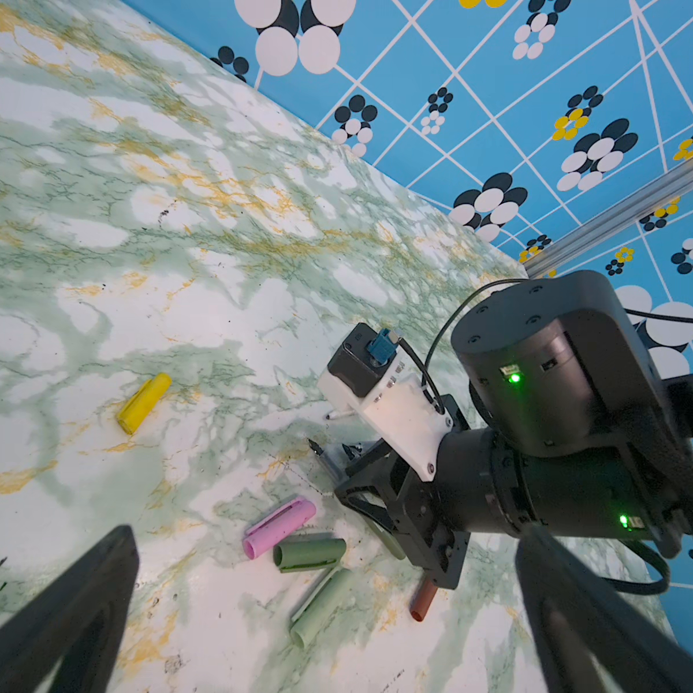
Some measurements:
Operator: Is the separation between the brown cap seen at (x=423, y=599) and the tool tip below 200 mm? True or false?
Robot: false
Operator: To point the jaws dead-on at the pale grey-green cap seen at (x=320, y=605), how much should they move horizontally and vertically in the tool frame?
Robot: right by 1 mm, then down by 188 mm
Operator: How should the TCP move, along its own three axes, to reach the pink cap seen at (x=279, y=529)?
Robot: left by 27 mm, then down by 147 mm, then forward by 115 mm
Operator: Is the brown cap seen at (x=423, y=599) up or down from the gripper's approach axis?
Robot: down
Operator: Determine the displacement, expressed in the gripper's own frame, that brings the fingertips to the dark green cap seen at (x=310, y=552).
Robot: left by 6 mm, then down by 166 mm, then forward by 112 mm
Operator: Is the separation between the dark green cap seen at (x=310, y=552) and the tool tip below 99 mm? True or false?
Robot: false
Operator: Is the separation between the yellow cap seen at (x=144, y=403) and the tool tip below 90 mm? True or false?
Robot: false
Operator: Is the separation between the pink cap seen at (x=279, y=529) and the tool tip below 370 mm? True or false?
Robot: true
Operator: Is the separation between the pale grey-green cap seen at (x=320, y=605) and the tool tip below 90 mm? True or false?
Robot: false
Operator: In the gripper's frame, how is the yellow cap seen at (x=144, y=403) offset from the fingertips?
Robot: left by 112 mm, then down by 65 mm, then forward by 138 mm
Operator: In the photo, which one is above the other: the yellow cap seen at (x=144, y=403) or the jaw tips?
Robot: the yellow cap seen at (x=144, y=403)
